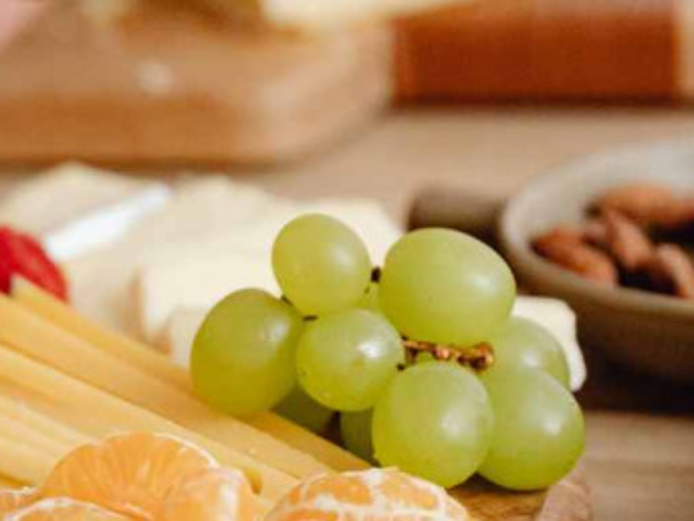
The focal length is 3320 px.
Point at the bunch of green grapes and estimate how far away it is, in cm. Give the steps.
Pixel: (394, 354)
Edge pixels: (220, 299), (580, 421)
Span in the image = sqrt((580 - 220)**2 + (421 - 299)**2) = 380 px
Real span ~ 7.5 cm
Distance = focal length * real span / span in the image = 3320 * 7.5 / 380 = 65.5 cm
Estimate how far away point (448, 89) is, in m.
0.97
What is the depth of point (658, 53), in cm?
94.7
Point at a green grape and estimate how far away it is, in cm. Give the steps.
Pixel: (446, 287)
Edge pixels: (380, 271), (515, 301)
Span in the image = sqrt((515 - 380)**2 + (301 - 271)**2) = 138 px
Real span ~ 2.7 cm
Distance = focal length * real span / span in the image = 3320 * 2.7 / 138 = 65.0 cm
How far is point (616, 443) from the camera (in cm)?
71.6
